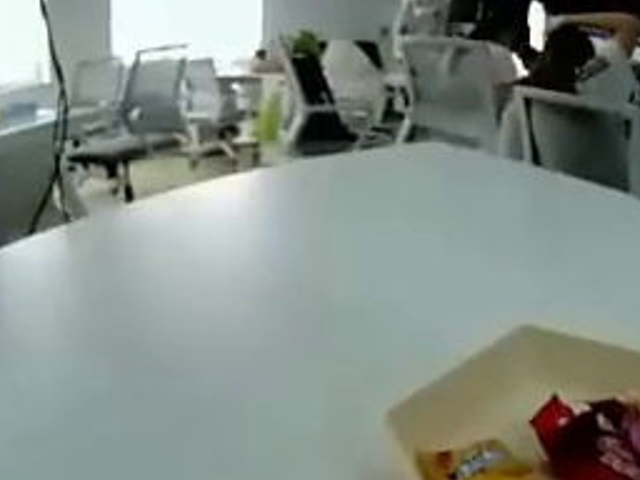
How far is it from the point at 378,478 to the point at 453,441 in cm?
3.6

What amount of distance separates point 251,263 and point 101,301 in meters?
0.12

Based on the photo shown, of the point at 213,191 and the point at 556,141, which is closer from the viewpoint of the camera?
the point at 213,191

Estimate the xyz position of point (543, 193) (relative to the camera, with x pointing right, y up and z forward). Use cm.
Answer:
(30.5, 7.9, 69.4)

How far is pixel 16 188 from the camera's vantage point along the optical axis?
1.88 m

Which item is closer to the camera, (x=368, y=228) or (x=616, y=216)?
(x=368, y=228)

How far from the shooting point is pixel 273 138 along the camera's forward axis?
3.96 meters

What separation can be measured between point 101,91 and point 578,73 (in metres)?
3.38

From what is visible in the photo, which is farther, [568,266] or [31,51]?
[31,51]

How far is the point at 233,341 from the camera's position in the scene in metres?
0.30

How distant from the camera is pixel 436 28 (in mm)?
4003

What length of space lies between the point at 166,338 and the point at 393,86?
123.04 inches

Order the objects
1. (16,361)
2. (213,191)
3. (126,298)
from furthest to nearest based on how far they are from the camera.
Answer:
(213,191) > (126,298) > (16,361)

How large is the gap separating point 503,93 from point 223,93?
284.9cm

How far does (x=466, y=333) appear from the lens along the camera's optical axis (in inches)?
12.54

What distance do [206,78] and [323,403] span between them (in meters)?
4.27

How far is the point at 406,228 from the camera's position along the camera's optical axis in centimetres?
50.1

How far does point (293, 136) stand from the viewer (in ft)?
7.57

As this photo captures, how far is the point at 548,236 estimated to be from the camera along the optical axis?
51.5 centimetres

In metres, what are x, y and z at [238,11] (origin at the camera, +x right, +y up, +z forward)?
(-0.842, 2.482, 5.219)

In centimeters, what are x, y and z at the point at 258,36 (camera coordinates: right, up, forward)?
(-65.5, 225.9, 545.3)

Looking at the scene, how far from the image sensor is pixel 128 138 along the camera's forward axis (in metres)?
2.59

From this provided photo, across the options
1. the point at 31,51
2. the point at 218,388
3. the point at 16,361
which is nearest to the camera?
the point at 218,388
